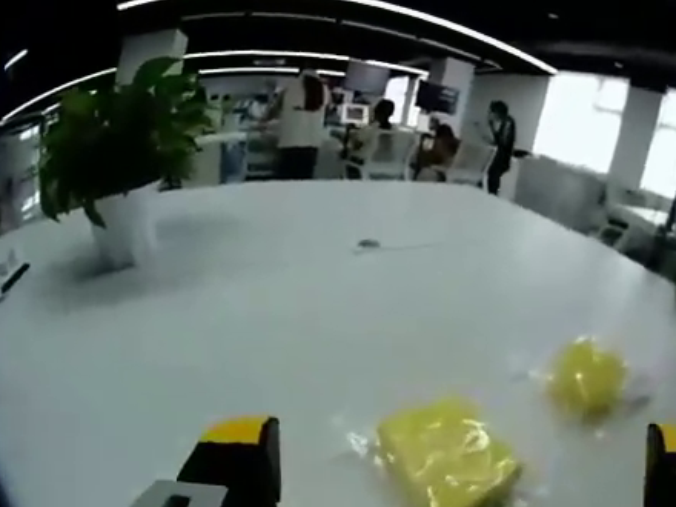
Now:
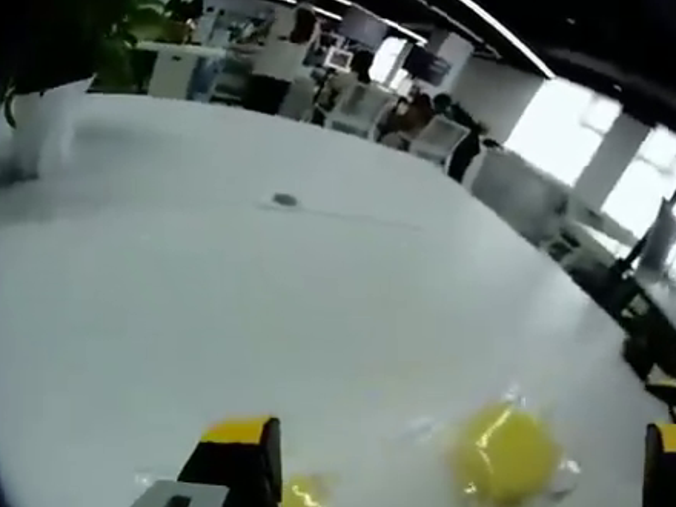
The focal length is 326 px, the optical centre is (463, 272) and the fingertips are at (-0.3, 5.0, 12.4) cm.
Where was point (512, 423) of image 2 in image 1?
[589, 354]
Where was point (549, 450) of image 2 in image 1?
[619, 366]
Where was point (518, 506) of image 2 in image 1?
[607, 414]
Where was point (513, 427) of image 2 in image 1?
[591, 357]
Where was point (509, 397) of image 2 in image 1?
[581, 339]
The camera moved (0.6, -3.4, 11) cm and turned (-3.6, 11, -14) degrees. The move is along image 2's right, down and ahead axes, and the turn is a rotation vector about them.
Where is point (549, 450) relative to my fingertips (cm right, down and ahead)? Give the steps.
In image 1: (619, 366)
Lens distortion: too large to triangulate
Estimated depth ≈ 23.2 cm
Right of the camera ≈ 7.0 cm
Down from the camera ≈ 14.6 cm
From the fingertips = (right, down, depth) - fingertips = (7.0, 14.6, 23.2) - (-0.3, 5.0, 12.4) = (7.3, 9.6, 10.8) cm
Between the fingers? no
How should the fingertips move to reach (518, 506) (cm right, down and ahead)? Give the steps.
In image 1: (607, 414)
Lens distortion: too large to triangulate
Estimated depth ≈ 21.5 cm
Right of the camera ≈ 4.5 cm
Down from the camera ≈ 19.2 cm
From the fingertips = (right, down, depth) - fingertips = (4.5, 19.2, 21.5) - (-0.3, 5.0, 12.4) = (4.8, 14.2, 9.1) cm
Between the fingers? no
